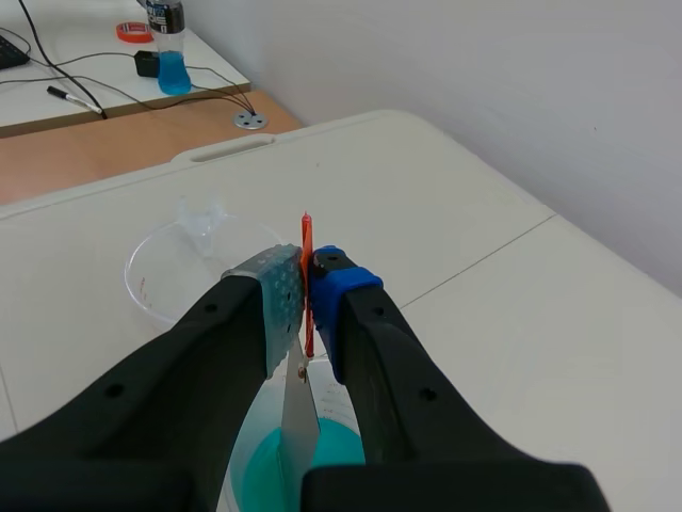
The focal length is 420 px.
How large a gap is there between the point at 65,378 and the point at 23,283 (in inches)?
3.78

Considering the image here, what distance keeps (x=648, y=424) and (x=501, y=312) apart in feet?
0.45

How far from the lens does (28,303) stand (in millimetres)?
310

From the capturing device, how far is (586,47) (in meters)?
0.47

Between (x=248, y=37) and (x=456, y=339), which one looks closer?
(x=456, y=339)

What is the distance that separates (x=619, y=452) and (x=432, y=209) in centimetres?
27.4

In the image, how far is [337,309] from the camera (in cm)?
10.2

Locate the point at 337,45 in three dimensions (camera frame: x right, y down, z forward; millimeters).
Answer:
(-18, -388, 774)

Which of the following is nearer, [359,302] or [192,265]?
[359,302]

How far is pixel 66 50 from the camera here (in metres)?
0.99

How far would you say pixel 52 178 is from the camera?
0.71m

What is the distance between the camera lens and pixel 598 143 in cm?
50.0

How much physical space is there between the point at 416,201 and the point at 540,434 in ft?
0.86

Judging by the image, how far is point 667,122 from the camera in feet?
1.45

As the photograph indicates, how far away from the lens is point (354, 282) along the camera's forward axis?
0.336 feet

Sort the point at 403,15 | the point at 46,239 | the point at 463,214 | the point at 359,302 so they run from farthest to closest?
1. the point at 403,15
2. the point at 463,214
3. the point at 46,239
4. the point at 359,302

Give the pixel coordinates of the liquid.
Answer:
(325,462)

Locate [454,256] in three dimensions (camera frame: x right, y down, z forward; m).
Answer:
(0.108, 0.003, 0.417)
